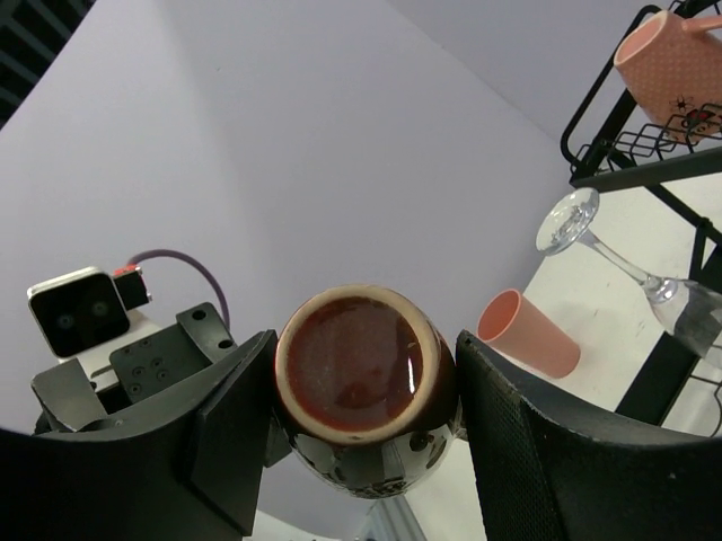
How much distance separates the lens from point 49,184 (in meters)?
0.736

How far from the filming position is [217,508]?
0.291ft

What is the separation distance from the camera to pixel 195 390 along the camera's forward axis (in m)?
0.091

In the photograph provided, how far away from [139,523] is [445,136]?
859 mm

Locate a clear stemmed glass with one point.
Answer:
(568, 220)

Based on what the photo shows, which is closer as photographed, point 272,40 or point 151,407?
point 151,407

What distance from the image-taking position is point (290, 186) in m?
0.803

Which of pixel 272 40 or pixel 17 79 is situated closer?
pixel 272 40

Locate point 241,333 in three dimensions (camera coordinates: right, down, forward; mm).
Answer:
(-231, 101, 801)

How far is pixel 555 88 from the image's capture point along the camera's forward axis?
80.3cm

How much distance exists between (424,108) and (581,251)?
38.7cm

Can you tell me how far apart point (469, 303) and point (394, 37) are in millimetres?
523

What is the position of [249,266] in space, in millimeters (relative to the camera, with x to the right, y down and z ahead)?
(-216, -19, 798)

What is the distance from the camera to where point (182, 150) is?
30.29 inches

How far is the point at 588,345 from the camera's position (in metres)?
0.619

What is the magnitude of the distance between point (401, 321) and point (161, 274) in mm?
757

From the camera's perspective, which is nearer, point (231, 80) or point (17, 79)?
point (231, 80)

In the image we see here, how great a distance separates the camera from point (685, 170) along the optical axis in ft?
0.921

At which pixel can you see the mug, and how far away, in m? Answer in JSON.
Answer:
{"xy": [355, 372], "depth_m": 0.114}
